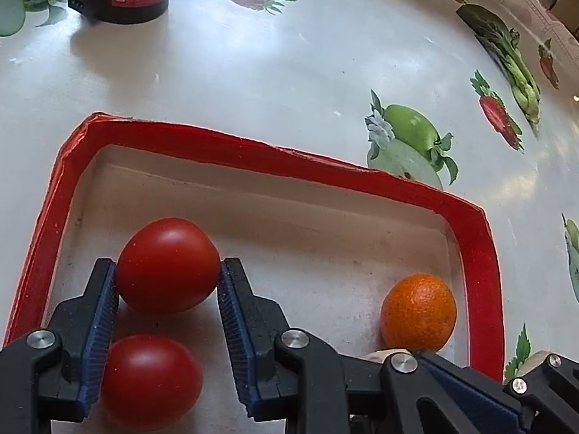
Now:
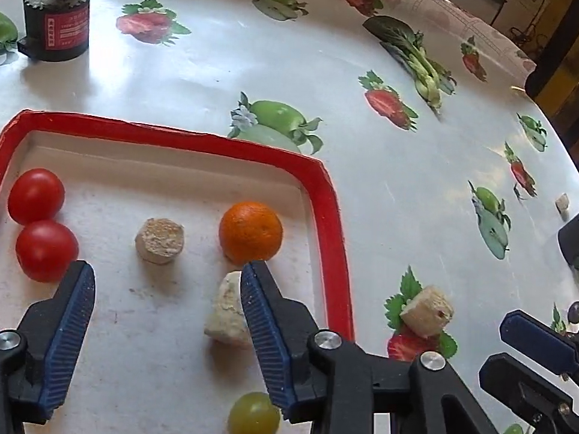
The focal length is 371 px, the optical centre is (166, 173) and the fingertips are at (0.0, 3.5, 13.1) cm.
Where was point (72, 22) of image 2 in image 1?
out of view
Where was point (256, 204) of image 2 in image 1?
[434, 282]
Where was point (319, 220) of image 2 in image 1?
[472, 282]
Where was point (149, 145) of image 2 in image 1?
[280, 176]
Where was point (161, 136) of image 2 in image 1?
[297, 164]
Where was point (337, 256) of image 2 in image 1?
[493, 330]
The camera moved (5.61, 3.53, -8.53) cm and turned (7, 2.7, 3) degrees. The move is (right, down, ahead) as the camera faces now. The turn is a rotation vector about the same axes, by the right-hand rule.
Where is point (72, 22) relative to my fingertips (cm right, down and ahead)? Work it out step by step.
In image 1: out of view, so can't triangulate
Depth: about 27.8 cm
Right of the camera: about -7.6 cm
Down from the camera: about -12.3 cm
From the fingertips = (right, down, depth) - fingertips = (-7.6, -12.3, 27.8) - (0.0, 3.5, 13.1) = (-7.6, -15.8, 14.7) cm
Between the fingers? no
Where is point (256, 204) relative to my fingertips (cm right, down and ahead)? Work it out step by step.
In image 1: (434, 282)
Lens distortion: too large to triangulate
Depth: about 20.0 cm
Right of the camera: about 5.0 cm
Down from the camera: about 1.7 cm
From the fingertips = (right, down, depth) - fingertips = (5.0, 1.7, 20.0) - (0.0, 3.5, 13.1) = (5.0, -1.8, 6.9) cm
Between the fingers? no
